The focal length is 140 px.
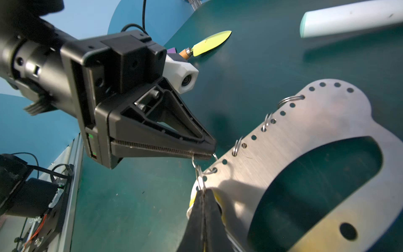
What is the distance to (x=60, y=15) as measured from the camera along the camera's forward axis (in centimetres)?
43.6

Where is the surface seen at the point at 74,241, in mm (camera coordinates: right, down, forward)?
(-194, 164, 233)

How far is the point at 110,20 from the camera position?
502mm

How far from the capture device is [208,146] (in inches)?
4.78

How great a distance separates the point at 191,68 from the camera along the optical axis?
174mm

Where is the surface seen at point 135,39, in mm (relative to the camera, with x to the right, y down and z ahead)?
(-53, -65, 109)

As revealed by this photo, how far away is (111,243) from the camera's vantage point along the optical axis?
0.187 metres

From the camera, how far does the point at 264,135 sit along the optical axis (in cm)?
12.5

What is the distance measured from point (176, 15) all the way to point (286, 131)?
2.320ft

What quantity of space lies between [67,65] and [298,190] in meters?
0.178

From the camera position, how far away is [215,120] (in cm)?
19.6

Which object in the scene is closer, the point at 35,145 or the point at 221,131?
the point at 221,131

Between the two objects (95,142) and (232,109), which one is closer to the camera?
(95,142)

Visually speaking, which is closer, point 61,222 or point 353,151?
point 353,151

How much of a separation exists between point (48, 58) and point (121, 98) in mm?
60

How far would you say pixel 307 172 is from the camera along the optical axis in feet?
0.367

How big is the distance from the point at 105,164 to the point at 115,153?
0.81 inches
